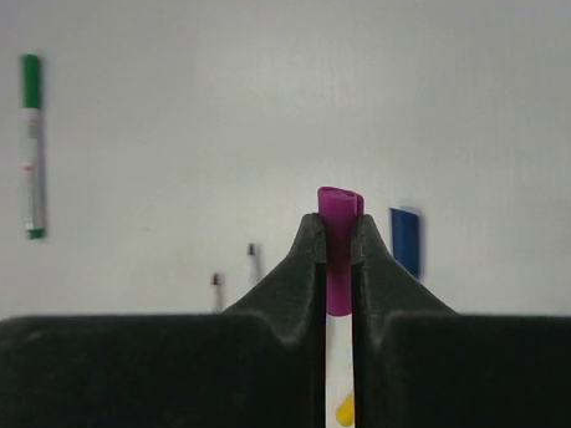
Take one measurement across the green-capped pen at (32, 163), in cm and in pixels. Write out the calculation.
Real size ≈ 14.0 cm
Endpoints: (30, 55), (34, 238)
Apparent size = sqrt((34 - 30)^2 + (238 - 55)^2) = 183 px
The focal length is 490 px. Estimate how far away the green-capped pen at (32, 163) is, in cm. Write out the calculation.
Depth = focal length * real size / apparent size = 490 * 14.0 / 183 = 37.5 cm
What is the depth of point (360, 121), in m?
0.265
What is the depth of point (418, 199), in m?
0.250
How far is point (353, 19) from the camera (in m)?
0.268
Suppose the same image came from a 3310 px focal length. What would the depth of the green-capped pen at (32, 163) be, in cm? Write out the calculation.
Depth = focal length * real size / apparent size = 3310 * 14.0 / 183 = 253.2 cm
